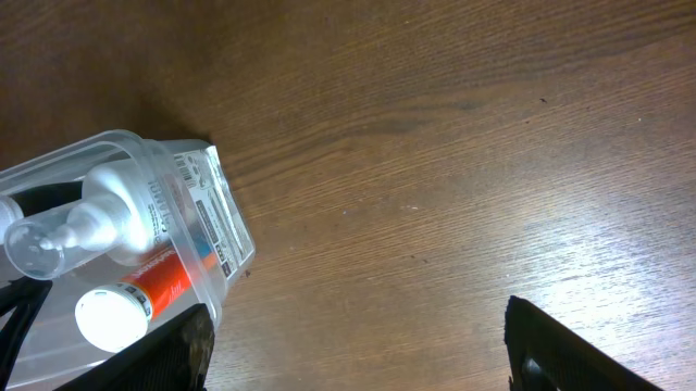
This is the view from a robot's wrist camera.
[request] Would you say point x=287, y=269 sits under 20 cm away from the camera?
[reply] No.
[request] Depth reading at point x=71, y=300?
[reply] Approximately 34.5 cm.
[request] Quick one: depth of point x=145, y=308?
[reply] Approximately 16.7 cm.
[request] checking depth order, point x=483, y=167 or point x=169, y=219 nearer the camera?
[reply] Point x=169, y=219.
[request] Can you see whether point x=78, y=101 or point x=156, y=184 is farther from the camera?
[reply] Point x=78, y=101.
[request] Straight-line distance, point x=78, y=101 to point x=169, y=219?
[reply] Approximately 18.4 cm.
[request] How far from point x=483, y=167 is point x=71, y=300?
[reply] Approximately 40.3 cm.
